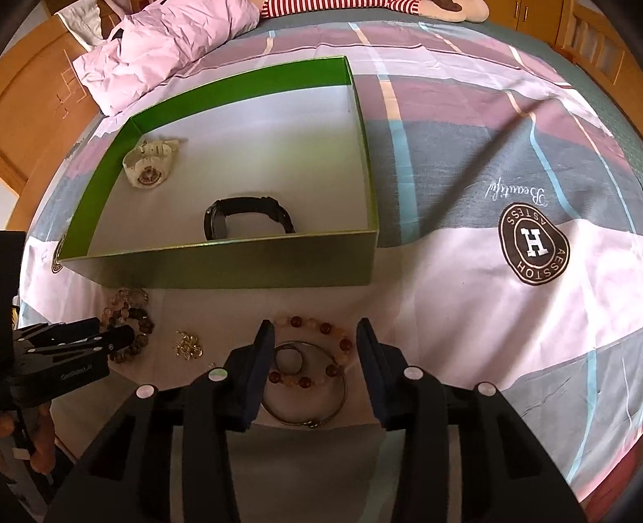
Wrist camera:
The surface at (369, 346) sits 3.7 in from the camera.
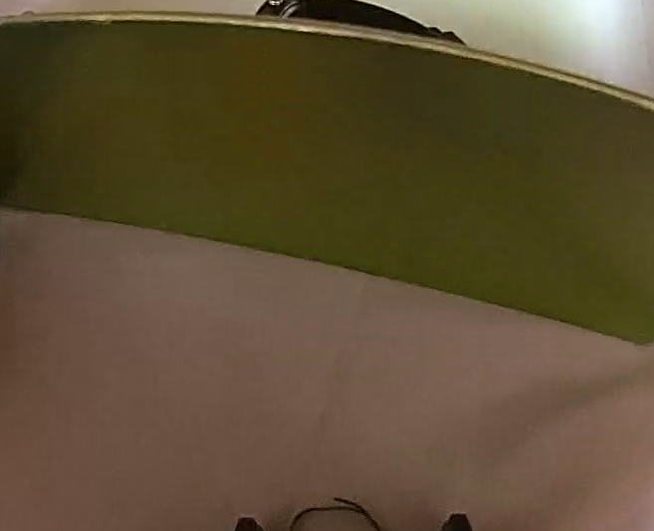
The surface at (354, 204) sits 4.9 in from the camera.
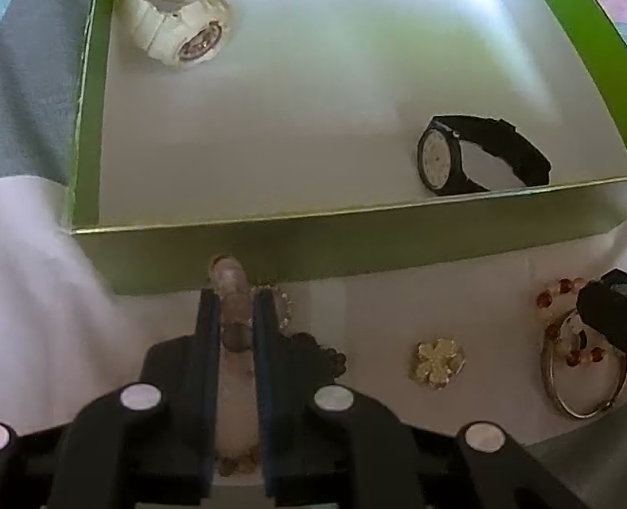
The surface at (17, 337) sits 7.3 in from the camera.
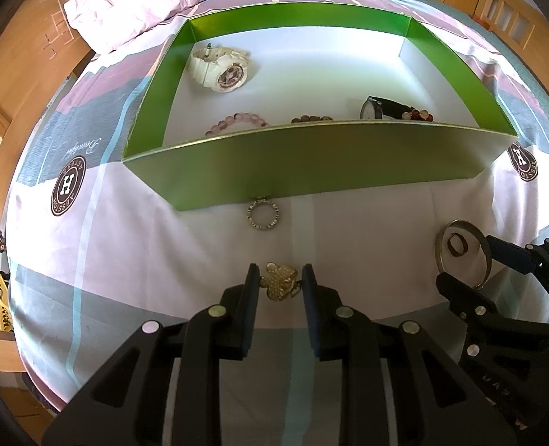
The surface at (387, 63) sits 8.0 in from the camera.
